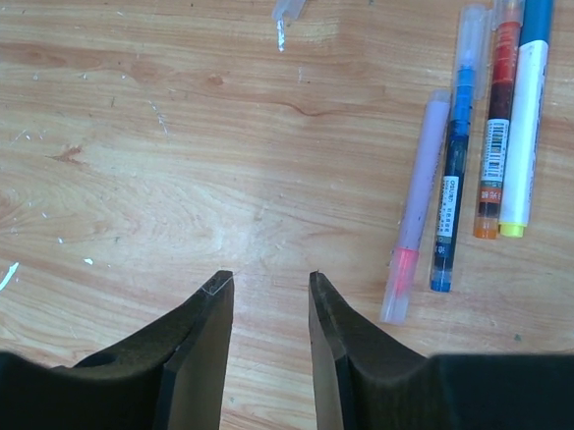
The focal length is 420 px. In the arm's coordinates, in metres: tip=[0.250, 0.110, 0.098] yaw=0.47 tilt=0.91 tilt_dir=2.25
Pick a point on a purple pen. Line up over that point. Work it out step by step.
Purple pen: at (406, 251)
Going straight down, the gripper lands at: (319, 265)
Error right in the picture ~ 0.047 m
Error up in the picture ~ 0.009 m
Picture right, in the arm's axes = (cos(yaw), sin(yaw)) = (cos(0.47), sin(0.47)) = (0.892, 0.453)
Picture up, in the arm's axes = (-sin(yaw), cos(yaw)) = (-0.453, 0.892)
Move = error right * picture right + error up * picture up = 0.047 * (0.892, 0.453) + 0.009 * (-0.453, 0.892) = (0.038, 0.029) m
Target = tip + move = (0.250, 0.110) + (0.038, 0.029) = (0.288, 0.139) m
Distance to move = sqrt(0.038**2 + 0.029**2) = 0.048 m
Already lined up (within 0.02 m)? 0.048 >= 0.02, so no
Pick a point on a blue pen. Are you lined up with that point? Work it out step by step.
Blue pen: at (473, 37)
Going straight down, the gripper lands at: (319, 265)
Error right in the picture ~ 0.079 m
Error up in the picture ~ 0.114 m
Picture right, in the arm's axes = (cos(yaw), sin(yaw)) = (cos(0.47), sin(0.47)) = (0.892, 0.453)
Picture up, in the arm's axes = (-sin(yaw), cos(yaw)) = (-0.453, 0.892)
Move = error right * picture right + error up * picture up = 0.079 * (0.892, 0.453) + 0.114 * (-0.453, 0.892) = (0.019, 0.137) m
Target = tip + move = (0.250, 0.110) + (0.019, 0.137) = (0.269, 0.247) m
Distance to move = sqrt(0.019**2 + 0.137**2) = 0.138 m
Lined up (within 0.02 m)? 0.138 >= 0.02, so no
